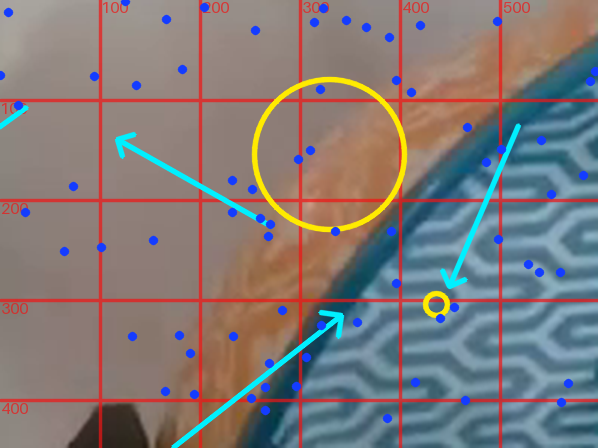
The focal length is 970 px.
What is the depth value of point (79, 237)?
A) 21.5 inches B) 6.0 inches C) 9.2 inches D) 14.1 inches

B)

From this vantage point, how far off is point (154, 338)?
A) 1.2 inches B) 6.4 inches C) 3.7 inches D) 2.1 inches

B)

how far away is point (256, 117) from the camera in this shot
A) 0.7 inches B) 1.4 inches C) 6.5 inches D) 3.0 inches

C)

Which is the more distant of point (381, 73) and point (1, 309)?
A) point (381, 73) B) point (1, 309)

A)

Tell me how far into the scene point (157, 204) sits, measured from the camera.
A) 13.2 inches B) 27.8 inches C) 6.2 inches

C)

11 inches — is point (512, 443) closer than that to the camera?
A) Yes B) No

A)

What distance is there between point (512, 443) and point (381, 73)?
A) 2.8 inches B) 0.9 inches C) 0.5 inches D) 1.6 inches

A)

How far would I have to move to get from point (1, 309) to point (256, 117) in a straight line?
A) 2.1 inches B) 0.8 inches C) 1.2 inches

A)

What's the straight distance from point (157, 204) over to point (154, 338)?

0.9 inches.

